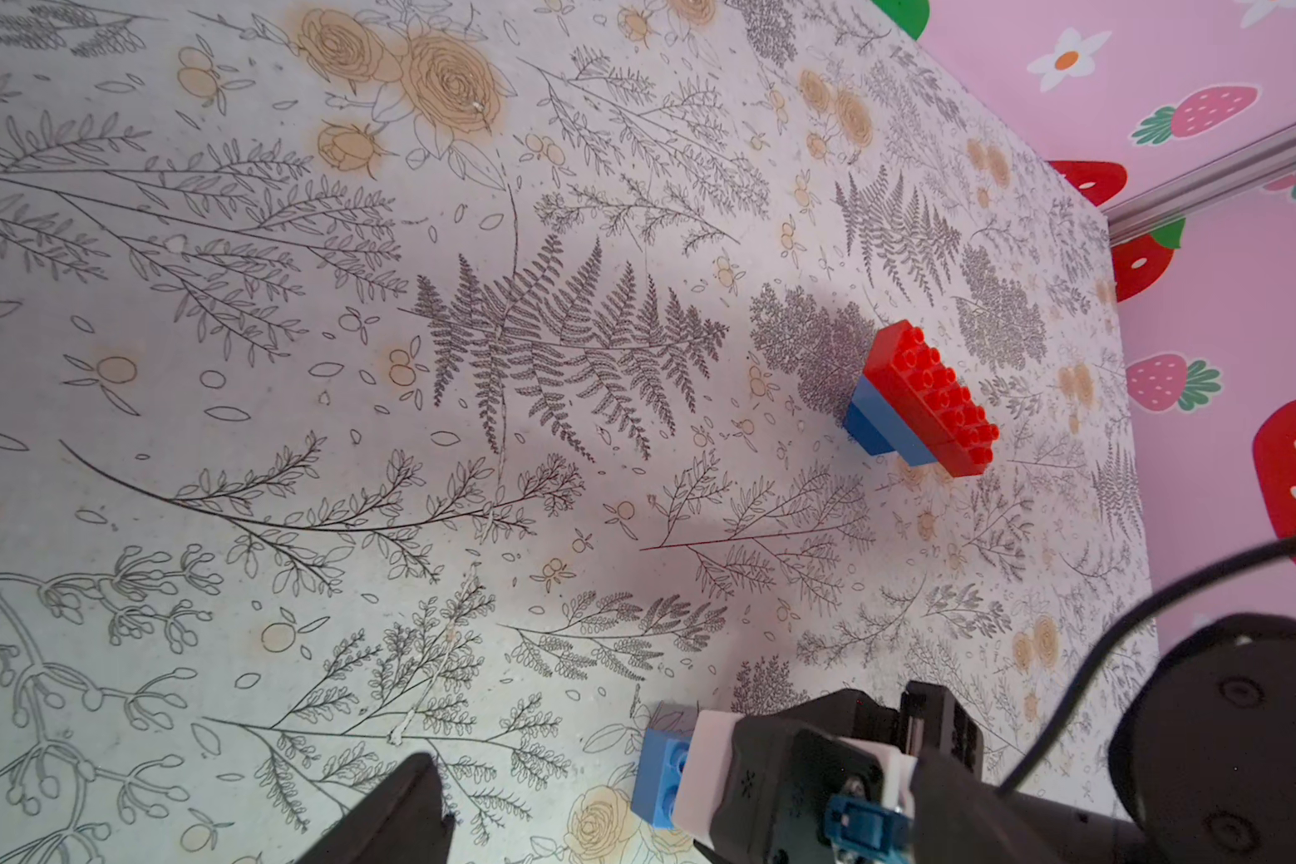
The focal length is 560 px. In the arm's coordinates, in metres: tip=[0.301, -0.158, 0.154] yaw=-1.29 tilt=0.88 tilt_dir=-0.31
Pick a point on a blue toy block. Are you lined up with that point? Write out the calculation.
Blue toy block: pixel (666, 747)
Where the gripper would land if lowered vertically: (476, 675)
Error right in the picture ≈ 0.077 m
Error up in the picture ≈ -0.030 m
Picture right, in the arm's axes = (cos(yaw), sin(yaw)) = (cos(-1.29), sin(-1.29)) = (0.277, -0.961)
Picture up, in the arm's axes = (-sin(yaw), cos(yaw)) = (0.961, 0.277)
Move = error right × picture right + error up × picture up = 0.077 × (0.277, -0.961) + (-0.030) × (0.961, 0.277) = (-0.008, -0.082) m
Goal = tip + move = (0.301, -0.158) + (-0.008, -0.082) = (0.293, -0.240) m
Distance to move = √((-0.008)² + (-0.082)²) = 0.082 m
Lined up (within 0.02 m)? 0.082 ≥ 0.02, so no
